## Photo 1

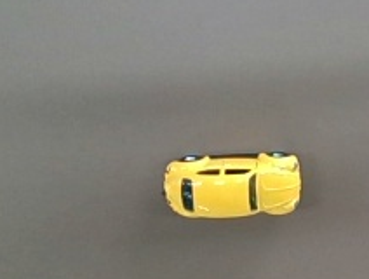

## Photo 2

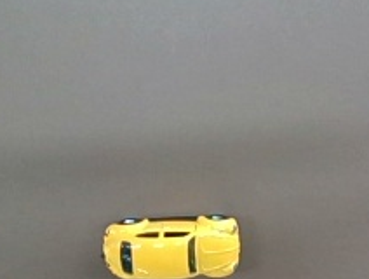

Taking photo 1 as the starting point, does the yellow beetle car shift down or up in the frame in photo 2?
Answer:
down
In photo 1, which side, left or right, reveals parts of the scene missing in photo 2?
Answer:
left
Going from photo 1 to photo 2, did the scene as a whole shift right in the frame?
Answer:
no
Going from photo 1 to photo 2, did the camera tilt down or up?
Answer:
up
